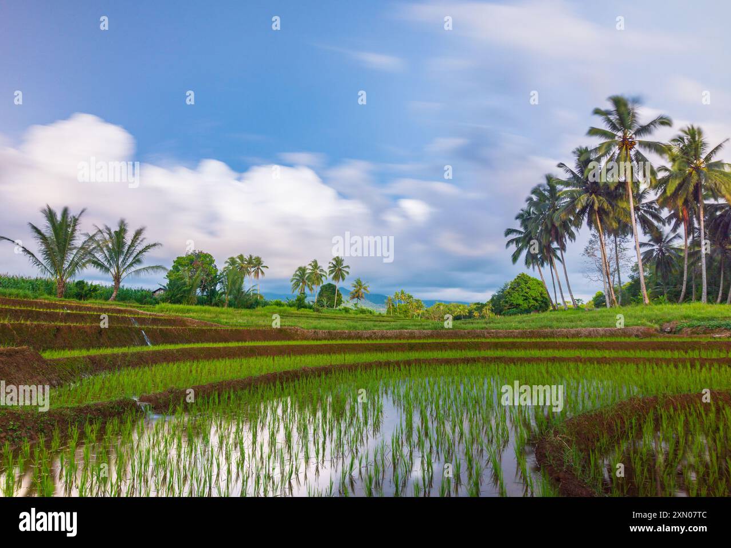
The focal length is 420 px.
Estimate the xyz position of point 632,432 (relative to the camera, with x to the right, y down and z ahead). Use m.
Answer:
(3.11, 1.85, 4.90)

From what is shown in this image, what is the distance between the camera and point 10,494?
3.10 metres

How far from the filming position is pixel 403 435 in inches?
191

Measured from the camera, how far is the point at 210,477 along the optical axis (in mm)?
3351

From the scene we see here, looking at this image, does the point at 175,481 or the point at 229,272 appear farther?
the point at 229,272

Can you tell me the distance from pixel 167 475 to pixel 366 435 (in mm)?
2208

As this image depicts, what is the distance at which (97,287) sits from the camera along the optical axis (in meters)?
28.6

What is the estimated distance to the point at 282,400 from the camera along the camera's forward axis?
6382 millimetres

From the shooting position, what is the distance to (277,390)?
23.7 ft

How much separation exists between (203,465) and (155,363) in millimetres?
6692

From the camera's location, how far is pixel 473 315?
216 feet

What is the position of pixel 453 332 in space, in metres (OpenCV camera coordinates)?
(3.87, 2.58, 18.51)

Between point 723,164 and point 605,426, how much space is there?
113 feet

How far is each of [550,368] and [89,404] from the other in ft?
28.3

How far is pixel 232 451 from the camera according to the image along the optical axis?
4311 millimetres

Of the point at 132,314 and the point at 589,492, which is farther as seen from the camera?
the point at 132,314

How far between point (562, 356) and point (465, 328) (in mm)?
11101

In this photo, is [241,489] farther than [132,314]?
No

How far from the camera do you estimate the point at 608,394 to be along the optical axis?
6641 mm

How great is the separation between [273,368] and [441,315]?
4830 cm

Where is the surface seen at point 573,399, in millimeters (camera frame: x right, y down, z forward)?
(3160, 1915, 6379)
